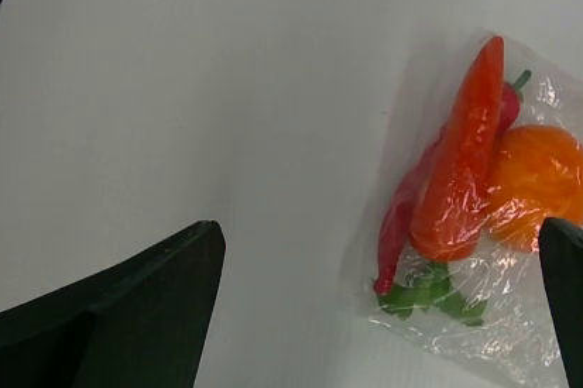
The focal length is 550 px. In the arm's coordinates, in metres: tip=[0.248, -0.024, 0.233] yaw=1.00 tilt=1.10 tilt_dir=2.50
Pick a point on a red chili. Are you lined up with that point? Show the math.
Red chili: pixel (398, 217)
Spot straight below the gripper: (333, 266)
Gap right in the image ≈ 0.037 m
Gap up in the image ≈ 0.028 m
Image right, in the arm's axes = (cos(yaw), sin(yaw)) = (cos(1.00), sin(1.00)) = (0.540, 0.841)
Image up, in the arm's axes = (-sin(yaw), cos(yaw)) = (-0.841, 0.540)
Move = gap right · image right + gap up · image up = 0.037 · (0.540, 0.841) + 0.028 · (-0.841, 0.540) = (-0.004, 0.046) m
Target = tip + move = (0.248, -0.024) + (-0.004, 0.046) = (0.244, 0.022) m
Distance to move = √((-0.004)² + 0.046²) = 0.046 m
Lined up (within 0.02 m)? 0.046 ≥ 0.02, so no
